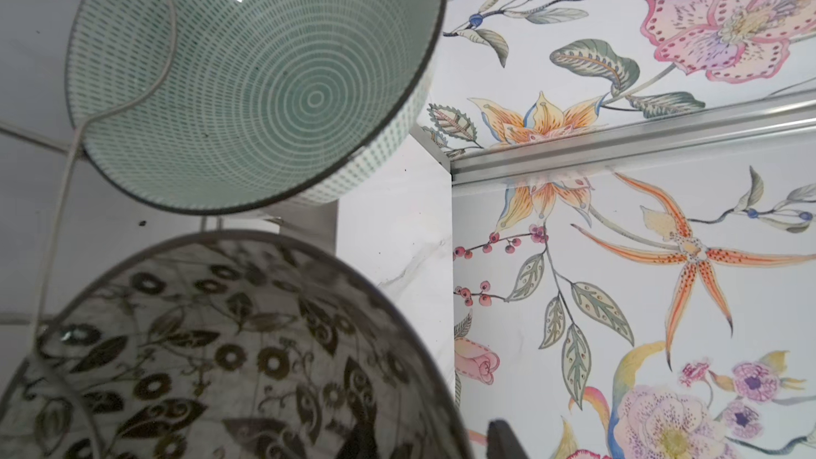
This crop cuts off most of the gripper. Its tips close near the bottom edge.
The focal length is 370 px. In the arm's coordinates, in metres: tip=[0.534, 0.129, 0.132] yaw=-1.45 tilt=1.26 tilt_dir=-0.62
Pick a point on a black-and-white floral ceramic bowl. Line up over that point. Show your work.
Black-and-white floral ceramic bowl: pixel (199, 403)
Where the gripper would land: (254, 424)
Offset right in the image ≈ -0.010 m
Offset up in the image ≈ 0.006 m
Image right, in the arm's axes = (cos(yaw), sin(yaw)) = (cos(-1.45), sin(-1.45)) = (0.121, -0.993)
Image up, in the arm's axes = (-sin(yaw), cos(yaw)) = (0.993, 0.121)
Move = offset right × image right + offset up × image up = -0.010 × (0.121, -0.993) + 0.006 × (0.993, 0.121) = (0.005, 0.011) m
Goal = tip + move = (0.534, 0.129) + (0.005, 0.011) = (0.539, 0.140) m
Distance to move = √(0.005² + 0.011²) = 0.012 m
Already lined up (within 0.02 m)? 0.012 < 0.02, so yes
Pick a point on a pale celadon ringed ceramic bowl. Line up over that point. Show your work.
Pale celadon ringed ceramic bowl: pixel (256, 64)
Where the gripper would land: (254, 424)
Offset right in the image ≈ -0.018 m
Offset up in the image ≈ 0.116 m
Image right, in the arm's axes = (cos(yaw), sin(yaw)) = (cos(-1.45), sin(-1.45)) = (0.121, -0.993)
Image up, in the arm's axes = (-sin(yaw), cos(yaw)) = (0.993, 0.121)
Move = offset right × image right + offset up × image up = -0.018 × (0.121, -0.993) + 0.116 × (0.993, 0.121) = (0.113, 0.032) m
Goal = tip + move = (0.534, 0.129) + (0.113, 0.032) = (0.647, 0.161) m
Distance to move = √(0.113² + 0.032²) = 0.117 m
Already lined up (within 0.02 m)? 0.117 ≥ 0.02, so no
